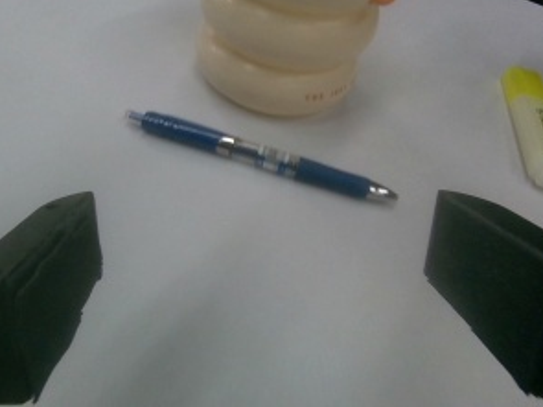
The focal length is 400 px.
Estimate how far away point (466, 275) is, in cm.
8.2
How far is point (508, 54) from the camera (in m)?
0.34
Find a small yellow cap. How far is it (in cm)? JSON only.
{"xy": [521, 80], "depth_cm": 29.2}
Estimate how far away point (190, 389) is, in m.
0.14
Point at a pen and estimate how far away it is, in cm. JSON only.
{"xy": [162, 126], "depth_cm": 21.4}
